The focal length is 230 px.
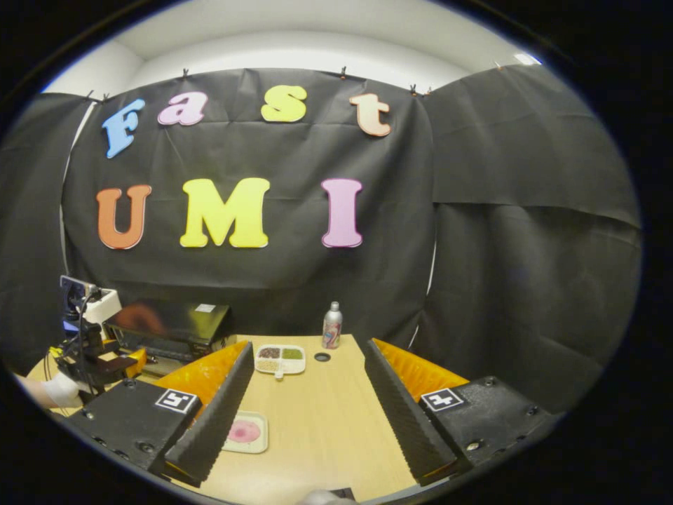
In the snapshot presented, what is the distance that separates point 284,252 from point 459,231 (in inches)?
28.18

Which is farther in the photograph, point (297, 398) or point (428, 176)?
point (428, 176)

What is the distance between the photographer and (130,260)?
619mm

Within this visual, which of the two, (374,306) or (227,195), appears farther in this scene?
(374,306)

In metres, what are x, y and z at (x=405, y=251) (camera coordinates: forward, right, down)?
(0.954, 0.306, -0.006)

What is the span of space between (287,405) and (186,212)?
82.2cm

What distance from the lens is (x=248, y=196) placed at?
30.50 inches

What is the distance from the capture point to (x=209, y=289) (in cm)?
76.3

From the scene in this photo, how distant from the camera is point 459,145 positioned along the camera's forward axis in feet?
2.426

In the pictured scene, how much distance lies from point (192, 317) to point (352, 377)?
1.627ft

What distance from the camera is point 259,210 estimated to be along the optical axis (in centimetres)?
79.4

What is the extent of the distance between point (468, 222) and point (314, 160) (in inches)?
26.31

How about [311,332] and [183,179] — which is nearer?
[183,179]

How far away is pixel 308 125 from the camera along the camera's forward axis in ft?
2.566

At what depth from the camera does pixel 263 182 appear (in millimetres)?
781

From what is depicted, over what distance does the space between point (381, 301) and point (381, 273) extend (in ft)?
0.489

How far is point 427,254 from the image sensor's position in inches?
38.41

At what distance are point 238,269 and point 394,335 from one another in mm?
807

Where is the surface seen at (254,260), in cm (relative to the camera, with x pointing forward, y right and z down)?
(81.2, -31.0, 3.4)

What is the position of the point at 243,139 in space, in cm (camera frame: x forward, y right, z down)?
(72.4, -34.9, -51.4)

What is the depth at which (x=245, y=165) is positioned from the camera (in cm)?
74.9

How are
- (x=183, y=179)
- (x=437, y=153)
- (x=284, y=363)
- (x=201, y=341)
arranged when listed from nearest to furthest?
1. (x=201, y=341)
2. (x=284, y=363)
3. (x=183, y=179)
4. (x=437, y=153)

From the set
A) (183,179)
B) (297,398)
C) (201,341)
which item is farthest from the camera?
(183,179)
